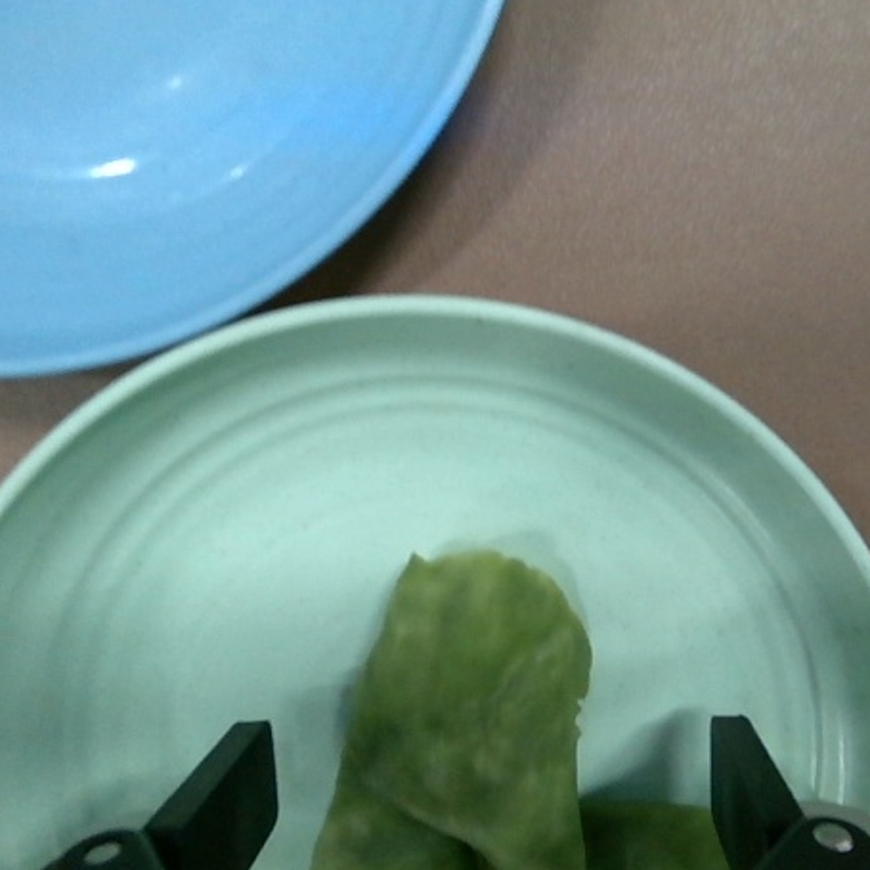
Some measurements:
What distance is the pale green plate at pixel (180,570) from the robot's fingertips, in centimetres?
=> approximately 7.5 centimetres
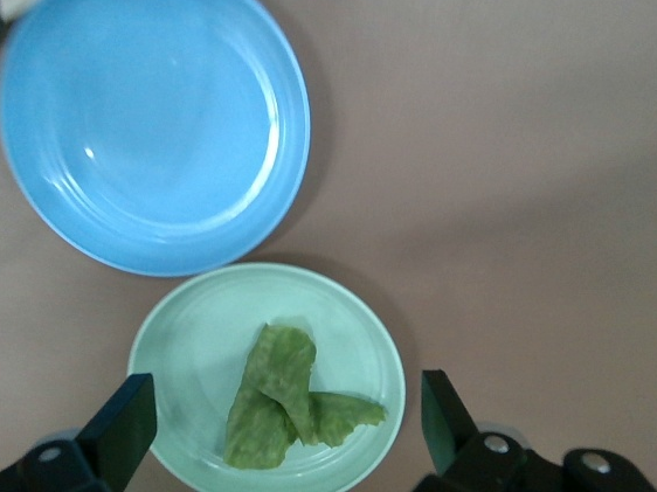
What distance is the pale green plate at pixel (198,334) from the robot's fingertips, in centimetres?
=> approximately 17.2 centimetres
